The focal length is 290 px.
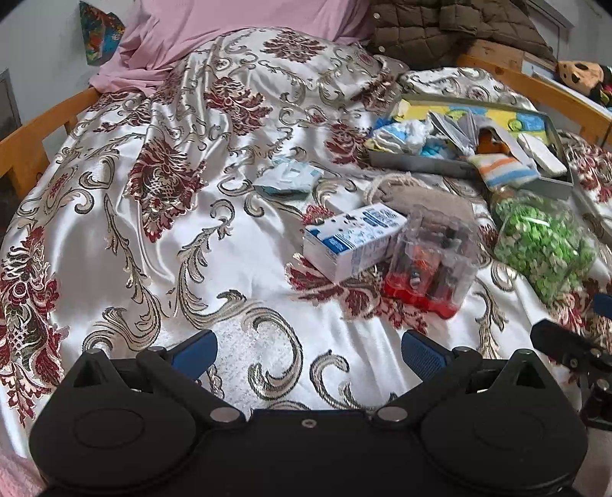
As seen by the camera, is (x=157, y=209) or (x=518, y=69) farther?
(x=518, y=69)

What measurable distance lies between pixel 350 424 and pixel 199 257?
0.794ft

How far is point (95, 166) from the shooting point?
25.2 cm

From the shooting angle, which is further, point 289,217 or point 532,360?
point 289,217

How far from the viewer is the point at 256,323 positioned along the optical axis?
0.212 meters

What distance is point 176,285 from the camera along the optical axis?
250mm

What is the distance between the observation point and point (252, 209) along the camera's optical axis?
31.9cm

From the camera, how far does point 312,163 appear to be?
17.41 inches

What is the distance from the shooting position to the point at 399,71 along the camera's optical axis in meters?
0.652

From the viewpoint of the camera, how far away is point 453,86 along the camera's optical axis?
1.903 ft

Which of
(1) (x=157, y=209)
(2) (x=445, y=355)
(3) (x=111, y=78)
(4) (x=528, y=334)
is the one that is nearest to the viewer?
(2) (x=445, y=355)

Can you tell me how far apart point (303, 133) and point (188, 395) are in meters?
0.529

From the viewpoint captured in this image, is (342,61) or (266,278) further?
(342,61)

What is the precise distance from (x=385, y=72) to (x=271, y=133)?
368 mm

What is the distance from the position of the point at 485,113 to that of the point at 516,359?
60.7 centimetres

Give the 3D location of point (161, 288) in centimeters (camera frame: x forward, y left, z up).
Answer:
(25.7, 14.9, -2.5)

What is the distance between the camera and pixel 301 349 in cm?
20.2

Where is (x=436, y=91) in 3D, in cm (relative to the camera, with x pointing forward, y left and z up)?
(61.1, -33.6, 46.1)

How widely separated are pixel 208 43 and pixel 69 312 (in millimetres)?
847

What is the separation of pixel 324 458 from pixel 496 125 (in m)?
0.487

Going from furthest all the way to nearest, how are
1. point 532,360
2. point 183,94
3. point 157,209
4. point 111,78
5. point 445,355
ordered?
point 111,78 > point 183,94 > point 157,209 > point 445,355 > point 532,360

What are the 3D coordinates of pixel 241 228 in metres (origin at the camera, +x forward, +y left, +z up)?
(0.295, 0.073, 0.038)

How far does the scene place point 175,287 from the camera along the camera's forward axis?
0.818 feet
